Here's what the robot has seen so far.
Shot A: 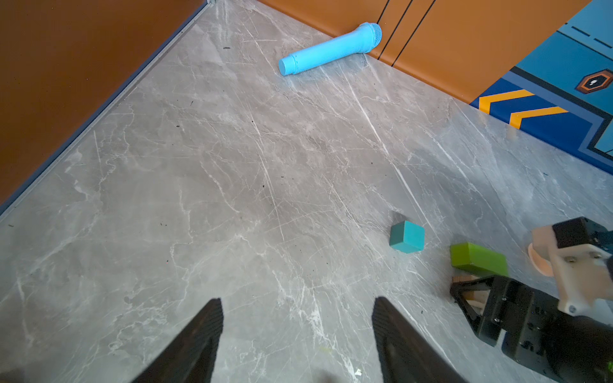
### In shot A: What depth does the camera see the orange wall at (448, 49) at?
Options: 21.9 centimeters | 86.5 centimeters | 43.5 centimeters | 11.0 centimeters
43.5 centimeters

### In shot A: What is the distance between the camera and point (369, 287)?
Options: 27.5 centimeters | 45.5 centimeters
27.5 centimeters

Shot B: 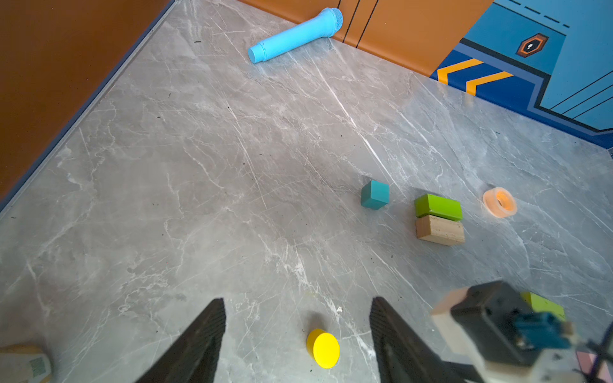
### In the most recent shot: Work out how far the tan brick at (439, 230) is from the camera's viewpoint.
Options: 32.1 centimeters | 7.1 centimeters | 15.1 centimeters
32.1 centimeters

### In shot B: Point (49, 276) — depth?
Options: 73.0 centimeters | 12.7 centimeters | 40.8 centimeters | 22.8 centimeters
22.8 centimeters

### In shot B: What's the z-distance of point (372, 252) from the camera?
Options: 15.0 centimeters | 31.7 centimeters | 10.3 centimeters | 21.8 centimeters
31.7 centimeters

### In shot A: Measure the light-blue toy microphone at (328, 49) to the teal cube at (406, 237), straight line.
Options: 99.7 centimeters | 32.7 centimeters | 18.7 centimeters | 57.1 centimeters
32.7 centimeters

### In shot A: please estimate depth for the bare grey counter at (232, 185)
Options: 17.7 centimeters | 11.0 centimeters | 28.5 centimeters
28.5 centimeters

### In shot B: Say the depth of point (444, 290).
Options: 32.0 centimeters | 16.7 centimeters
32.0 centimeters

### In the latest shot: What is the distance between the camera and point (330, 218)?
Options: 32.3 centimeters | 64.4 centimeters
32.3 centimeters

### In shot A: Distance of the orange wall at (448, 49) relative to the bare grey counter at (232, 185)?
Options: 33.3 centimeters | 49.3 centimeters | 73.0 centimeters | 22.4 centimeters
49.3 centimeters

